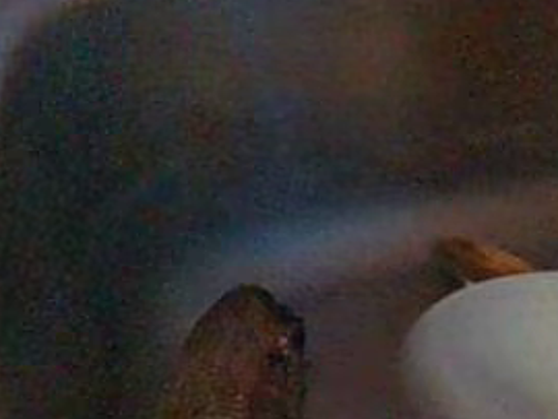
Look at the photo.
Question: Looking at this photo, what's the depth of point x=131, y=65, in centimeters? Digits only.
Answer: 36.8

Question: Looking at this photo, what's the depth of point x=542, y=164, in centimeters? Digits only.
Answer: 48.1

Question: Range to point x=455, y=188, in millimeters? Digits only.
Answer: 471

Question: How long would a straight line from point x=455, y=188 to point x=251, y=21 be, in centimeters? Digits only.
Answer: 15.1

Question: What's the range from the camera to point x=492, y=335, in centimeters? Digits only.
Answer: 33.5

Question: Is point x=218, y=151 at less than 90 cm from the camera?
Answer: Yes.

